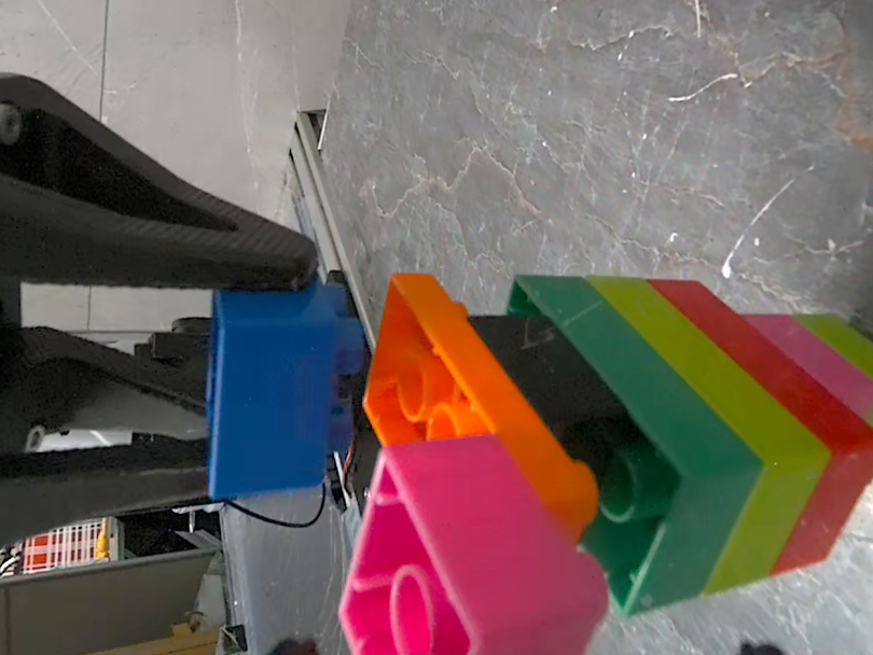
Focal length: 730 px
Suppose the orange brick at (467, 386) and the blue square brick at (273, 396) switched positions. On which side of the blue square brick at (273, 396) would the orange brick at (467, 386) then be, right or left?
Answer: Left
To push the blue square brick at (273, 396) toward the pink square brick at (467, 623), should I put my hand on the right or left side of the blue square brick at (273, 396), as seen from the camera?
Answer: Left
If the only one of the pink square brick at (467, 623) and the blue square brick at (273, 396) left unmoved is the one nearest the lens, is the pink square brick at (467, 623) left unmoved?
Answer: Yes
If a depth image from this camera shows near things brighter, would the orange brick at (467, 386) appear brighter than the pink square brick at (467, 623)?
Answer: No
